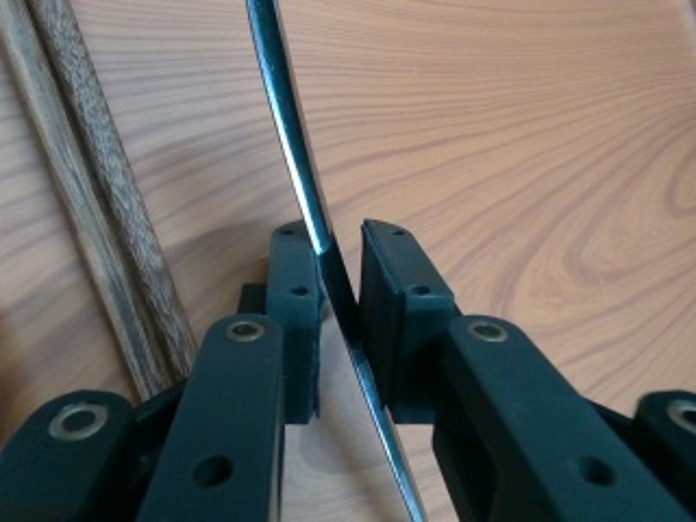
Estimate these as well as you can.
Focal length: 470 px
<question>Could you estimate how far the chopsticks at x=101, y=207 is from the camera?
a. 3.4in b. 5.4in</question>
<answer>a.</answer>
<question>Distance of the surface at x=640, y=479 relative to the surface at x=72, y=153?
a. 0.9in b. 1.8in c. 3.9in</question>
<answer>c.</answer>
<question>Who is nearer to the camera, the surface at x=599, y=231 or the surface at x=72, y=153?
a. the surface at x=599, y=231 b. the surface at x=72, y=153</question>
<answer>b.</answer>
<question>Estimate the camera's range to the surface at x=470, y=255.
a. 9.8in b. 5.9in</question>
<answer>b.</answer>
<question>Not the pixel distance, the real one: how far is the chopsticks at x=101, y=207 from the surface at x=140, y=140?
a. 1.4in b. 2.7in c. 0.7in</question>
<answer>c.</answer>
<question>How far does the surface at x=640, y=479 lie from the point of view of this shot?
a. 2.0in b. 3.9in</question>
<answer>a.</answer>
